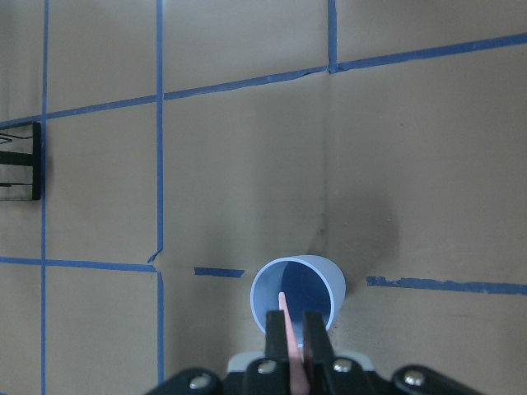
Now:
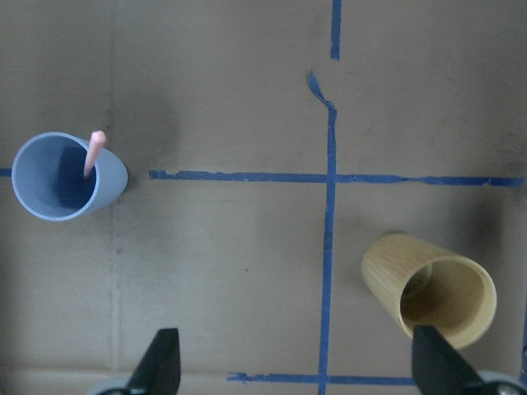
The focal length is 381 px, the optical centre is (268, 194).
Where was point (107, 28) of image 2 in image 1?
[319, 134]
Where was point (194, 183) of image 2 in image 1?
[419, 292]
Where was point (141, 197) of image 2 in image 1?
[359, 305]
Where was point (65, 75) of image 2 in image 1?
[281, 182]
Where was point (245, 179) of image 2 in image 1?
[484, 291]
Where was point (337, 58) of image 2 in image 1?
out of view
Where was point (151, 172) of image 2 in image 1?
[369, 278]
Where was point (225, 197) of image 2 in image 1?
[458, 311]
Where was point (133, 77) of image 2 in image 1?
[347, 180]
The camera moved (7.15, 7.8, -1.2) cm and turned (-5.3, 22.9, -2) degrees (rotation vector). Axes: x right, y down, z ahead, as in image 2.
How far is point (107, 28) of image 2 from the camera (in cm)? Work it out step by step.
In image 1: (319, 134)
Lens distortion: small
Corrected for the turn = (319, 134) rotated by (5.3, -22.9, 2) degrees = (166, 94)
Disparity in y = 94 - 28 = 66 px
Pixels from centre = 94 - 194 = -100 px
Depth = (focal length * move down - pixels from centre * move ahead) / disparity = (381 * 7.8 - (-100) * (-1.2)) / 66 = (2971.8 - 120) / 66 = 2851.8 / 66 = 43.2 cm
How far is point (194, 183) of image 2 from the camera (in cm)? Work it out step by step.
In image 1: (419, 292)
Lens distortion: small
Corrected for the turn = (419, 292) rotated by (5.3, -22.9, 2) degrees = (256, 252)
Disparity in y = 252 - 183 = 69 px
Pixels from centre = 252 - 194 = 58 px
Depth = (focal length * move down - pixels from centre * move ahead) / disparity = (381 * 7.8 - 58 * (-1.2)) / 69 = (2971.8 - (-69.6)) / 69 = 3041.4 / 69 = 44.1 cm
